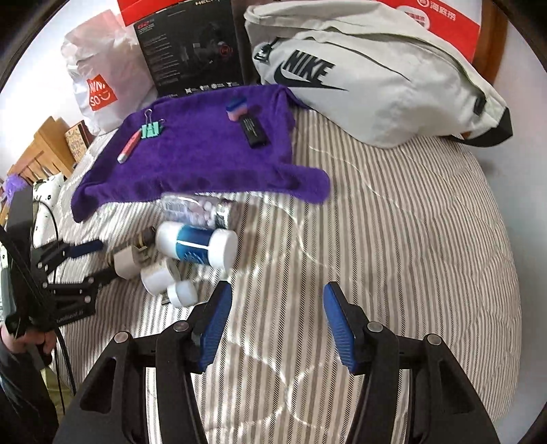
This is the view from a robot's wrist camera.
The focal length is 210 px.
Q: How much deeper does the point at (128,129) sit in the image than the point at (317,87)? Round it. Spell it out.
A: Seven centimetres.
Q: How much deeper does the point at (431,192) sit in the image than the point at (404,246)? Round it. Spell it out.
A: Three centimetres.
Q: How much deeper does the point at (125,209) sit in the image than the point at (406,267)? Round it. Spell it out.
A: Six centimetres.
